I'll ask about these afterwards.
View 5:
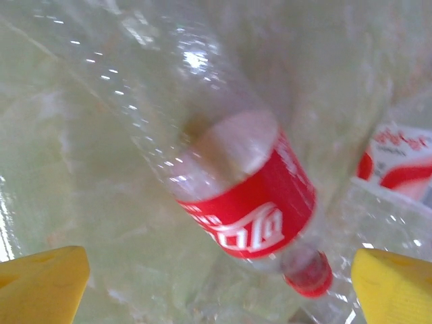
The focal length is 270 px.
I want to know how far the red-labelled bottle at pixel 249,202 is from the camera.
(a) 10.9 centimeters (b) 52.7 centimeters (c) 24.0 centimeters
(a) 10.9 centimeters
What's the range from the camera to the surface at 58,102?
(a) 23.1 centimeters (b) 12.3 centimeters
(b) 12.3 centimeters
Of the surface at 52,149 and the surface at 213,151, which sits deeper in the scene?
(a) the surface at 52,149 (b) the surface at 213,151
(a) the surface at 52,149
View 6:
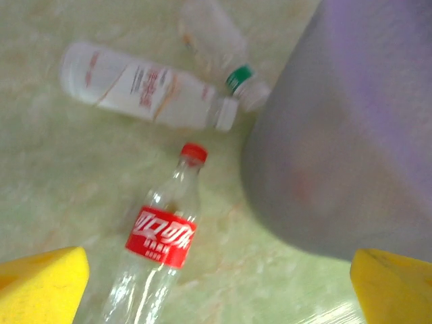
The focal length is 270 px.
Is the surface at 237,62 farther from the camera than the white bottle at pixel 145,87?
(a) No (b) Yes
(b) Yes
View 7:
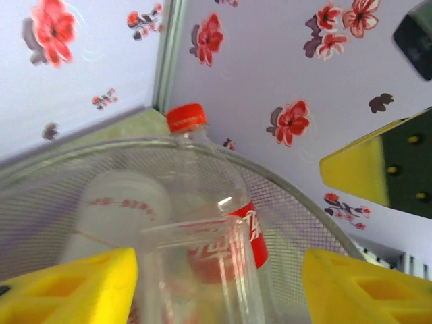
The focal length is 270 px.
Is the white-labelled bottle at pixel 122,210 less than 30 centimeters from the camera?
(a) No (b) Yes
(b) Yes
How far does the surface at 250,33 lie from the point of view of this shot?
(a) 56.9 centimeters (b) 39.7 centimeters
(a) 56.9 centimeters
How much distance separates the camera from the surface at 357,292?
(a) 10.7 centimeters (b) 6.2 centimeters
(b) 6.2 centimeters
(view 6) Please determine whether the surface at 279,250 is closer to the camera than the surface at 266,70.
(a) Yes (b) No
(a) Yes
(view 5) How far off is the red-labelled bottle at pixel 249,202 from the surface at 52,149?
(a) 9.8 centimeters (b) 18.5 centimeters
(a) 9.8 centimeters
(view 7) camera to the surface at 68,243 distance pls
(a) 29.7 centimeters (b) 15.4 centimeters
(b) 15.4 centimeters
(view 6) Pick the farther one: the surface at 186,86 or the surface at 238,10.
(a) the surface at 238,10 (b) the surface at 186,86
(a) the surface at 238,10
